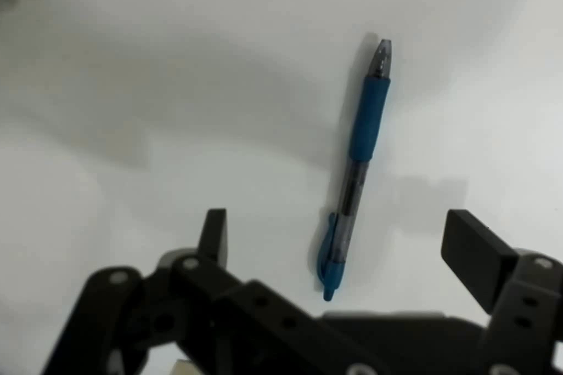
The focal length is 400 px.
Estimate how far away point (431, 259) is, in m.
0.23
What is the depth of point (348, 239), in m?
0.21
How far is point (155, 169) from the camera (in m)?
0.20
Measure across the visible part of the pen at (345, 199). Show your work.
Physical size ≈ 13.7 cm
Edges: (323, 292), (386, 39)
Size in pixels = √((386 - 323)² + (292 - 39)²) = 261 px
